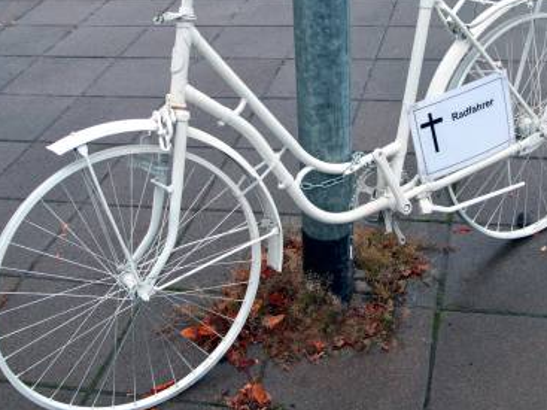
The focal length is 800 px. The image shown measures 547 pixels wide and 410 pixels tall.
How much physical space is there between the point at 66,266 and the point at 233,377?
0.97 m

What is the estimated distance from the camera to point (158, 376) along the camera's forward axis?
2.75 meters

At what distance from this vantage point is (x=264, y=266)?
304 centimetres

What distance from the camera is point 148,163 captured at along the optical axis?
7.68ft

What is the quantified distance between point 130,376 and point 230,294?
46 centimetres

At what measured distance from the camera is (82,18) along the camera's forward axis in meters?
5.66

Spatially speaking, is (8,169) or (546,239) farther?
(8,169)

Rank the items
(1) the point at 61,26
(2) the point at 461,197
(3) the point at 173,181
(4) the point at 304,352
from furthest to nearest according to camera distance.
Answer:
(1) the point at 61,26
(2) the point at 461,197
(4) the point at 304,352
(3) the point at 173,181

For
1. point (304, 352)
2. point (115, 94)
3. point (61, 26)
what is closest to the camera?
point (304, 352)

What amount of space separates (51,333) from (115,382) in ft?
1.23

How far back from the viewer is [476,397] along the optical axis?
99.3 inches

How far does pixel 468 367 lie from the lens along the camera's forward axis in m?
2.63

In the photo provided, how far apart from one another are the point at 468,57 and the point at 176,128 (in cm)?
107

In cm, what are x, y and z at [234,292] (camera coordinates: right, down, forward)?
(-14, 32, 297)

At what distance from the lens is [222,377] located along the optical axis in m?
2.72

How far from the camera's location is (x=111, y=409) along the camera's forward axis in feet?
8.37

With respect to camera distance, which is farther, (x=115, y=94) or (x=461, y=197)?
(x=115, y=94)

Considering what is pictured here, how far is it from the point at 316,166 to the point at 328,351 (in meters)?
0.66

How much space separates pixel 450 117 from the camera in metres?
2.63

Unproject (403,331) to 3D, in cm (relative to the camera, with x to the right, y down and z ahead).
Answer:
(45, 44, 279)

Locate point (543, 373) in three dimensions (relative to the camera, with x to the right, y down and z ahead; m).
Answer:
(0.87, 0.54, 2.57)

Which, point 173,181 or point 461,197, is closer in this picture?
point 173,181

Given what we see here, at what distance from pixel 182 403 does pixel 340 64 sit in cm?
119
